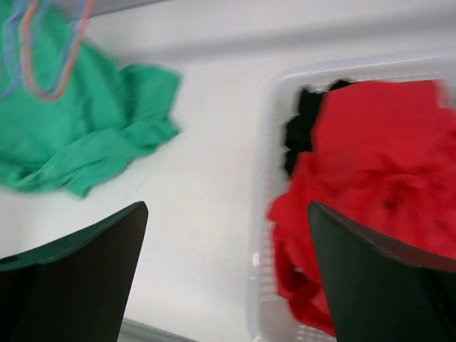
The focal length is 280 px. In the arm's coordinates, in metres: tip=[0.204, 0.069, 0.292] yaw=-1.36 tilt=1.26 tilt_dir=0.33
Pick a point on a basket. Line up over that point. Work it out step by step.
Basket: pixel (271, 322)
Going straight down, the gripper lands at: (284, 243)
Error right in the picture ≈ -0.024 m
Error up in the picture ≈ -0.083 m
Picture right, in the arm's axes = (cos(yaw), sin(yaw)) = (cos(-1.36), sin(-1.36)) = (0.209, -0.978)
Picture up, in the arm's axes = (-sin(yaw), cos(yaw)) = (0.978, 0.209)
Move = error right × picture right + error up × picture up = -0.024 × (0.209, -0.978) + (-0.083) × (0.978, 0.209) = (-0.086, 0.006) m
Goal = tip + move = (0.204, 0.069) + (-0.086, 0.006) = (0.118, 0.075) m
Length of the move = √((-0.086)² + 0.006²) = 0.086 m
Already lined up (within 0.02 m)? 0.086 ≥ 0.02, so no
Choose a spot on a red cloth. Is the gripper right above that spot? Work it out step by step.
Red cloth: pixel (380, 165)
Going straight down, the gripper lands at: (284, 243)
Error right in the picture ≈ 0.105 m
Error up in the picture ≈ 0.069 m
Picture right, in the arm's axes = (cos(yaw), sin(yaw)) = (cos(-1.36), sin(-1.36)) = (0.209, -0.978)
Picture up, in the arm's axes = (-sin(yaw), cos(yaw)) = (0.978, 0.209)
Move = error right × picture right + error up × picture up = 0.105 × (0.209, -0.978) + 0.069 × (0.978, 0.209) = (0.089, -0.088) m
Goal = tip + move = (0.204, 0.069) + (0.089, -0.088) = (0.293, -0.019) m
Length of the move = √(0.089² + (-0.088)²) = 0.125 m
Lined up (within 0.02 m)? 0.125 ≥ 0.02, so no
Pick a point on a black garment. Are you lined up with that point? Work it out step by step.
Black garment: pixel (298, 128)
Going straight down, the gripper lands at: (284, 243)
Error right in the picture ≈ 0.025 m
Error up in the picture ≈ 0.150 m
Picture right, in the arm's axes = (cos(yaw), sin(yaw)) = (cos(-1.36), sin(-1.36)) = (0.209, -0.978)
Picture up, in the arm's axes = (-sin(yaw), cos(yaw)) = (0.978, 0.209)
Move = error right × picture right + error up × picture up = 0.025 × (0.209, -0.978) + 0.150 × (0.978, 0.209) = (0.152, 0.007) m
Goal = tip + move = (0.204, 0.069) + (0.152, 0.007) = (0.356, 0.076) m
Length of the move = √(0.152² + 0.007²) = 0.152 m
Lined up (within 0.02 m)? 0.152 ≥ 0.02, so no
